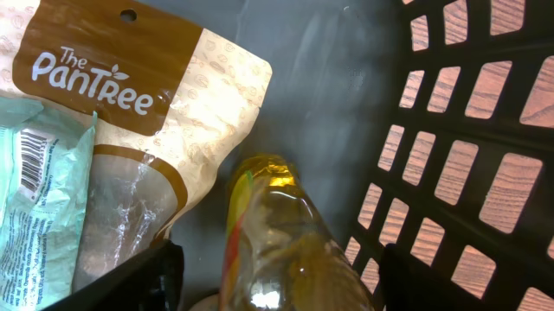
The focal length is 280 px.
Query: The tan snack pouch at (108, 57): still ahead of the fingertips after they advance 4 centimetres in the direction they face? Reply YES or NO.
Result: YES
Query: The teal packet at (47, 142): still ahead of the fingertips after they advance 6 centimetres in the direction they face? Reply YES or NO.
Result: NO
Query: How far is the tan snack pouch at (108, 57) displaced sideways from the gripper fingers? Spell it out.
Result: left eight centimetres
Query: Determine, in the wrist camera frame, whether the TCP must shift up or down to point straight at the teal packet at (47, 142).
Result: up
Query: to reach the teal packet at (47, 142) do the jaws go right? Reply YES or NO.
Result: NO
Query: Up or down relative to the camera picture to get the arm pointing at the tan snack pouch at (108, 57)?
Result: up
